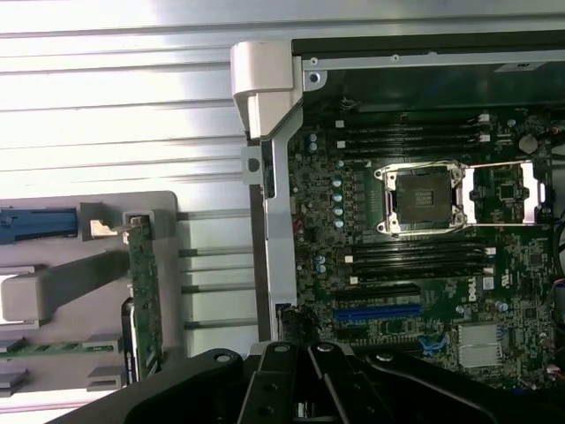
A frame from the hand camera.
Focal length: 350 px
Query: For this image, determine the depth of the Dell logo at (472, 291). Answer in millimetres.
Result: About 369 millimetres.
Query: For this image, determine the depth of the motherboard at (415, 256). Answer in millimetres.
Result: About 363 millimetres.
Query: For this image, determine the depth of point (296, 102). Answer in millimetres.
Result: About 210 millimetres.
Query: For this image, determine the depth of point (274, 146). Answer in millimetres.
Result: About 223 millimetres.
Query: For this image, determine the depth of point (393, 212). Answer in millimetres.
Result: About 361 millimetres.
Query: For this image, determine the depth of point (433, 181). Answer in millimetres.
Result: About 361 millimetres.
